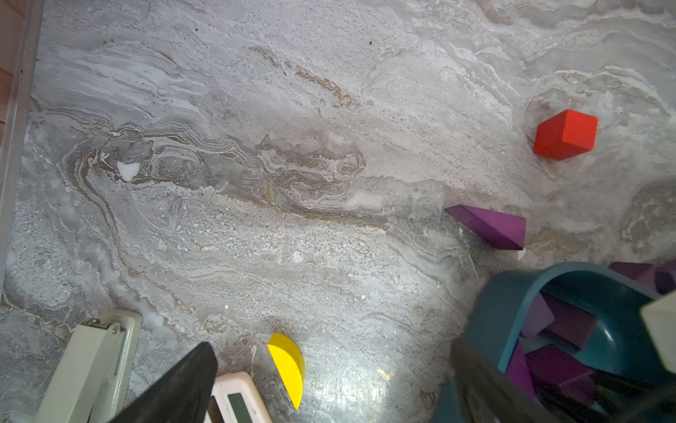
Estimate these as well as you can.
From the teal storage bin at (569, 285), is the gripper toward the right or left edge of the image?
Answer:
left
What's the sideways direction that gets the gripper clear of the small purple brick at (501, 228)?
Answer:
left
